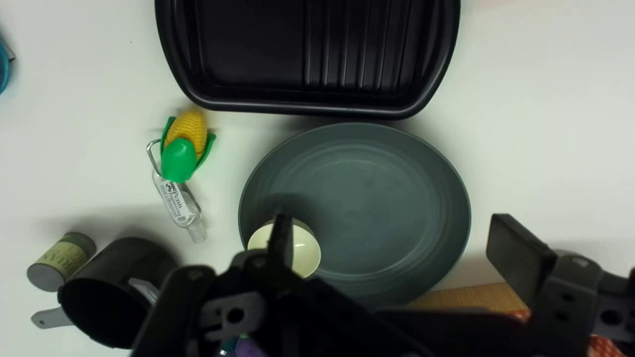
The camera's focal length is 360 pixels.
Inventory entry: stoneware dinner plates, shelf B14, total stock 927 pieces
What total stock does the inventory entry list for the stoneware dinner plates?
The total stock listed is 927 pieces.
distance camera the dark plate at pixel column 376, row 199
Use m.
0.417 m
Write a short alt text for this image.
Kitchenware and small objects on a white table, seen from above past a black gripper.
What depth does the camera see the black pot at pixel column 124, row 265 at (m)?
0.400 m
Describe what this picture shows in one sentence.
A gripper hovers over a white surface holding a dark plate with a small pale cup or bowl on it, a black ridged tray, a toy ear of corn, a small clear bottle, a black pot or mug and a small can.
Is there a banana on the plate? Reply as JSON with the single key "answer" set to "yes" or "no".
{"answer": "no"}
